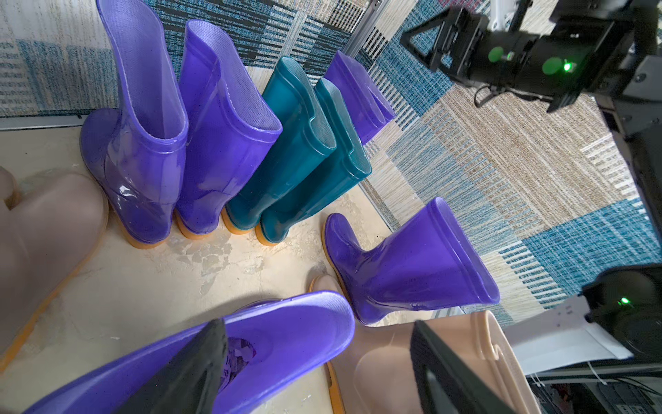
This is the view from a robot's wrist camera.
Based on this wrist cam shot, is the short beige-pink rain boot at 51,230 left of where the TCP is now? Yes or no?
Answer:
Yes
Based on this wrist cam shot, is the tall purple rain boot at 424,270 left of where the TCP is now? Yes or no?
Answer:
No
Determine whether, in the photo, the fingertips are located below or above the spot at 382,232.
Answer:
Below
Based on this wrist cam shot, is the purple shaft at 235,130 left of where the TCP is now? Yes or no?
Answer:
Yes
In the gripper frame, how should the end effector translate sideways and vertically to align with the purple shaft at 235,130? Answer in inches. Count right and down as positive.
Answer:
(-3.1, -1.8)
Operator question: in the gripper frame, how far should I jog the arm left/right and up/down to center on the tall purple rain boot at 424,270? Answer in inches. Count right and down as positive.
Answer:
(6.5, 6.7)
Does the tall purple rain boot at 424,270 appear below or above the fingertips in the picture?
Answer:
Above
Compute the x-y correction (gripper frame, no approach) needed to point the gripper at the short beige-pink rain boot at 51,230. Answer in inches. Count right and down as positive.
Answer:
(-12.4, 2.5)
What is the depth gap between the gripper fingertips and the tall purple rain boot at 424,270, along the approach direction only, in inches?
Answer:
8.5
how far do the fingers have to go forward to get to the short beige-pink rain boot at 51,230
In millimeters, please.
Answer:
165
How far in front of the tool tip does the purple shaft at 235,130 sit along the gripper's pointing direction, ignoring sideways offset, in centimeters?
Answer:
16.1
